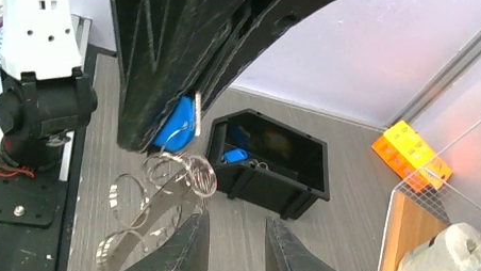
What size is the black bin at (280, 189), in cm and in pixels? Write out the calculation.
Real size ~ 18.6 cm
Edge pixels: (209, 141), (328, 187)
Size in pixels = sqrt((328 - 209)**2 + (187 - 141)**2) = 128 px
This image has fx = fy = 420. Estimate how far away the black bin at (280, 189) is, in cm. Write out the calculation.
Depth = focal length * real size / size in pixels = 420 * 18.6 / 128 = 61.0 cm
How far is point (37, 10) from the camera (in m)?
0.365
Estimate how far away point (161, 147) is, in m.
0.170
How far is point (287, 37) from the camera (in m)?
0.791
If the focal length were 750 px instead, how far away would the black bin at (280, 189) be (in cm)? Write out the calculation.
Depth = focal length * real size / size in pixels = 750 * 18.6 / 128 = 109.0 cm
